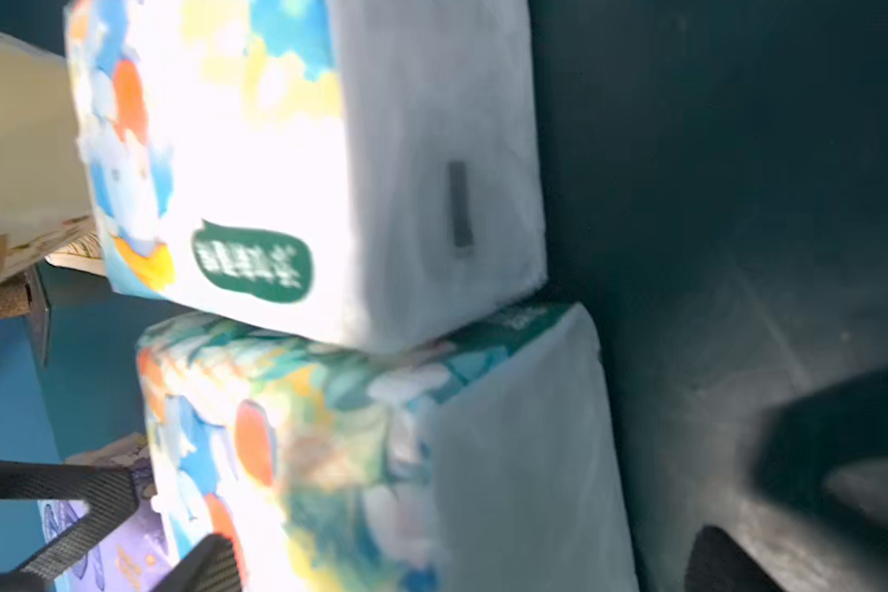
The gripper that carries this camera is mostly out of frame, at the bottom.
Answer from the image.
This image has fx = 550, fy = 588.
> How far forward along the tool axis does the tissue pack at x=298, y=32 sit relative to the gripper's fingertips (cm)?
3.1 cm.
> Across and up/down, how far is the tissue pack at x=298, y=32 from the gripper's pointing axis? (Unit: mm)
24 mm left, 80 mm up.
